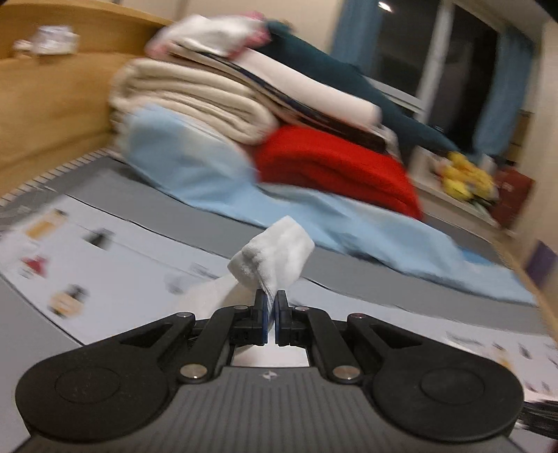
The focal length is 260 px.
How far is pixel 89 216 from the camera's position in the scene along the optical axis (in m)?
0.542

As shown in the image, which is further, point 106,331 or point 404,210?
point 404,210

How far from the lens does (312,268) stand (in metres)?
0.617

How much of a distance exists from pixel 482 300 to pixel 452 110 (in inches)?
69.46

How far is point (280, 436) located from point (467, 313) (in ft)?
2.682

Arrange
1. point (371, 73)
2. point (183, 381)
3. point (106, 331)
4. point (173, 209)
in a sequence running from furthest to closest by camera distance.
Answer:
1. point (371, 73)
2. point (173, 209)
3. point (106, 331)
4. point (183, 381)

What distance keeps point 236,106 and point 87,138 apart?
0.574 m

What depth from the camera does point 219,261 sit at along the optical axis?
55.5cm

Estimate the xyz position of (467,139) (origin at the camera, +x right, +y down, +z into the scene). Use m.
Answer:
(1.659, -0.808, 1.629)

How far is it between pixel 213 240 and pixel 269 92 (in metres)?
0.485

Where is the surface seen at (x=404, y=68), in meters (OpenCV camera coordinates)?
(1.047, -1.311, 1.536)

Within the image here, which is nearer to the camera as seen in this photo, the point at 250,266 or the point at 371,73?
the point at 250,266

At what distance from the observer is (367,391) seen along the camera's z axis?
0.171 ft

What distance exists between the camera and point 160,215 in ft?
2.100

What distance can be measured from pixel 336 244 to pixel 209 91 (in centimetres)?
60.4

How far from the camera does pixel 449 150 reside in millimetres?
722

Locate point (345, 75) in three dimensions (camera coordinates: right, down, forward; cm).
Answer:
(26.1, -56.6, 77.0)

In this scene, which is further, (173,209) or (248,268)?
(173,209)

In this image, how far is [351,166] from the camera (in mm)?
678

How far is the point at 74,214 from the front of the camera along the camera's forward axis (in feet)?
1.742

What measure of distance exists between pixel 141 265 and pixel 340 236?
506mm

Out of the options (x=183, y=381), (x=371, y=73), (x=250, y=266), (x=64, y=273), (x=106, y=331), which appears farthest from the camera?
(x=371, y=73)

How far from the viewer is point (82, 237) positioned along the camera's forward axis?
479mm
